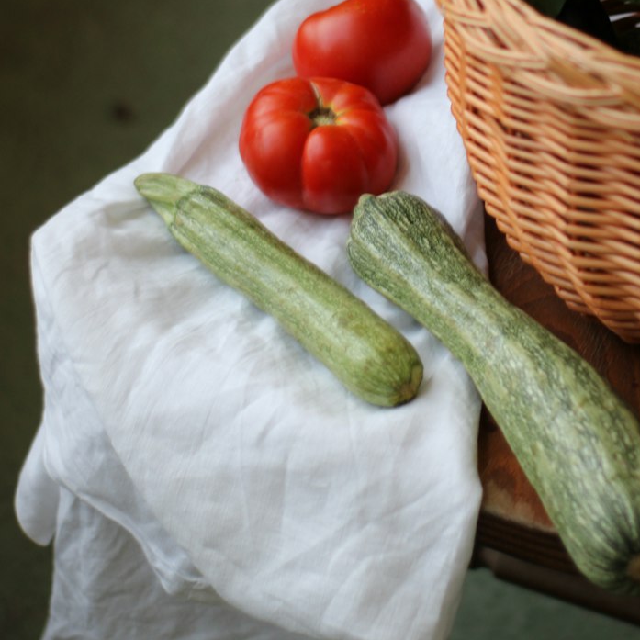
depth of the red tomato at (319, 144) ... 105.0 centimeters
depth of the light green zucchini at (537, 400) ... 91.5 centimeters
the red tomato at (319, 144) breadth ... 8.1 centimeters
line length the light green zucchini at (537, 400) to the red tomato at (319, 144) ... 20.2 centimeters
